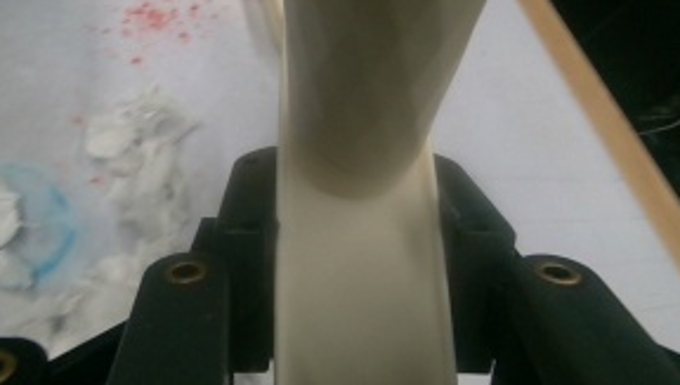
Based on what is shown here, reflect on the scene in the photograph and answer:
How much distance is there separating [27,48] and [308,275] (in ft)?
0.642

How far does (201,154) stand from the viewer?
0.224 metres

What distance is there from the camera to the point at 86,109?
0.208m

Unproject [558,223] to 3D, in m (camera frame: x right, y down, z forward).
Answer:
(0.132, 0.018, 0.324)

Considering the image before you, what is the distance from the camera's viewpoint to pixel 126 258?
185 millimetres

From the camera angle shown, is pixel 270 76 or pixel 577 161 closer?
pixel 270 76

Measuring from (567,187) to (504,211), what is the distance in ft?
0.238

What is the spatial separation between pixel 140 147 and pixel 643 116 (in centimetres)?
182.7

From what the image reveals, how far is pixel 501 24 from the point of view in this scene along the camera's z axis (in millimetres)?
429

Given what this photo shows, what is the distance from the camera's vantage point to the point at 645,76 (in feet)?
5.032

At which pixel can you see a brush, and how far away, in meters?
(357,284), 0.082 meters

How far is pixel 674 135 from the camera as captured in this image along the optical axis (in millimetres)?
1695

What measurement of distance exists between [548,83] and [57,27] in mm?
351

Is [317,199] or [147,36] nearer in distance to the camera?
[317,199]

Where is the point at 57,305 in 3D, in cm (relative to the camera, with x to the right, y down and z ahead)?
(-9.4, 3.8, 16.6)

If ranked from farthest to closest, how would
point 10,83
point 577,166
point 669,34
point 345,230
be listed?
point 669,34 > point 577,166 > point 10,83 > point 345,230

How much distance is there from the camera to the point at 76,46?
0.725 ft

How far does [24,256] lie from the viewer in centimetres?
16.8
